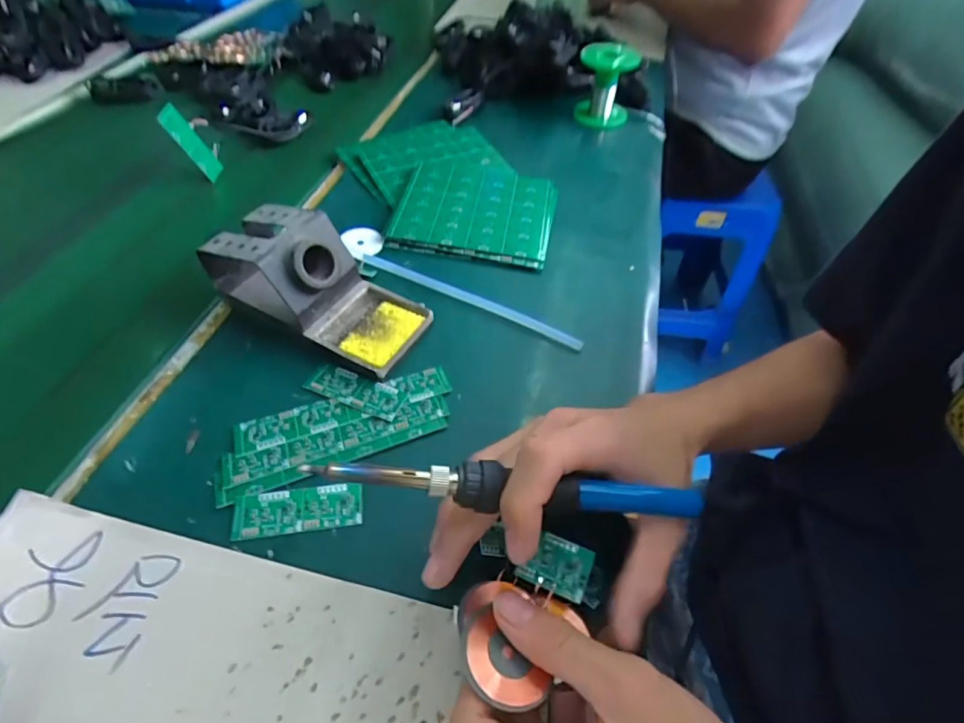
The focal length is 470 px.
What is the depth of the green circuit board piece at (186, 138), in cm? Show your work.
Opposite edges: (161, 109), (219, 175)
True size ~ 8.9 cm
Apparent size = sqrt((219 - 161)**2 + (175 - 109)**2) = 88 px
Depth = focal length * true size / apparent size = 470 * 8.9 / 88 = 47.5 cm
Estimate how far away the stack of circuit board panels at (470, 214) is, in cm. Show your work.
Opposite edges: (400, 198), (552, 224)
True size ~ 15.2 cm
Apparent size = sqrt((552 - 400)**2 + (224 - 198)**2) = 154 px
Depth = focal length * true size / apparent size = 470 * 15.2 / 154 = 46.4 cm
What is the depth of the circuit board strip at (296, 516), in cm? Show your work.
Opposite edges: (232, 519), (362, 502)
True size ~ 7.7 cm
Apparent size = sqrt((362 - 232)**2 + (519 - 502)**2) = 131 px
Depth = focal length * true size / apparent size = 470 * 7.7 / 131 = 27.6 cm
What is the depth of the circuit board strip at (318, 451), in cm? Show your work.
Opposite edges: (215, 486), (446, 404)
True size ~ 16.0 cm
Apparent size = sqrt((446 - 215)**2 + (486 - 404)**2) = 245 px
Depth = focal length * true size / apparent size = 470 * 16.0 / 245 = 30.7 cm
